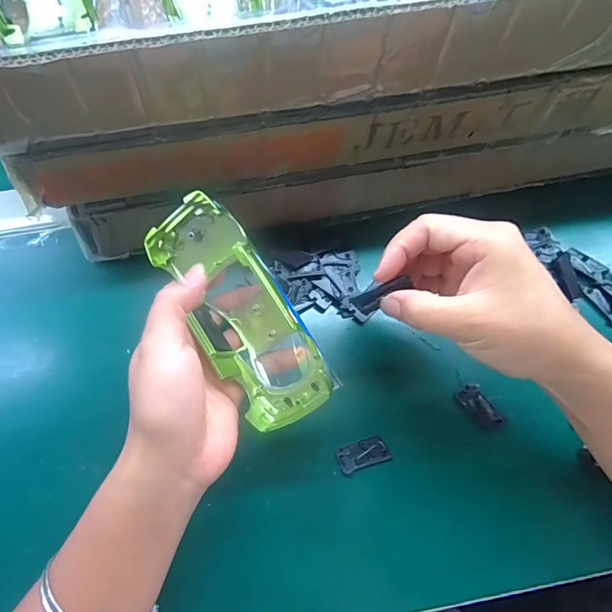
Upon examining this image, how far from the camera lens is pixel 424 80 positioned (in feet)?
0.805

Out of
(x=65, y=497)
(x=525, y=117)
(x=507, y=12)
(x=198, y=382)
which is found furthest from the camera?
(x=525, y=117)

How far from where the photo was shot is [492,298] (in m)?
0.220

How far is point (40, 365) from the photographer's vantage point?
284mm

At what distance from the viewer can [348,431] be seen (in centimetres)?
28.7

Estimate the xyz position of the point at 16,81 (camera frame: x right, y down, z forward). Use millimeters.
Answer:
(-133, -102, 187)

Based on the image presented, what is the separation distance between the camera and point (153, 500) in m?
0.188

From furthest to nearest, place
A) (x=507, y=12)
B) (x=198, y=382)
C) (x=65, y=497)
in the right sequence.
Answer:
(x=65, y=497) → (x=507, y=12) → (x=198, y=382)

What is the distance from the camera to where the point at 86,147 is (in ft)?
0.750

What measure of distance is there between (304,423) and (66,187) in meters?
0.208

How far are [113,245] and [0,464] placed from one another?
0.163 metres

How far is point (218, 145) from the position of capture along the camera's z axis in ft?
0.823

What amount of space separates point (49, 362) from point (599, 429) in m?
0.343

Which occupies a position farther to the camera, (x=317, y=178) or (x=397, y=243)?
(x=317, y=178)

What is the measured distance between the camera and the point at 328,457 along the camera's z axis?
27.9cm

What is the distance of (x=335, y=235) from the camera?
33.7cm

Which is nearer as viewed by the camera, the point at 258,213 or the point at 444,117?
the point at 444,117

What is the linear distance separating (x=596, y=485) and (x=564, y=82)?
0.244 meters

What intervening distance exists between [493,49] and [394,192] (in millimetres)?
105

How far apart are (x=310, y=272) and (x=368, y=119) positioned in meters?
0.103

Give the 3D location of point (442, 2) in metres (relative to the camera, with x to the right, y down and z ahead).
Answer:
(0.060, -0.137, 0.212)

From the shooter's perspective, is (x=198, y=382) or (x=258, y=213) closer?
(x=198, y=382)

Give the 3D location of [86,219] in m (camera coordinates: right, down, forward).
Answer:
(-0.147, -0.057, 0.273)
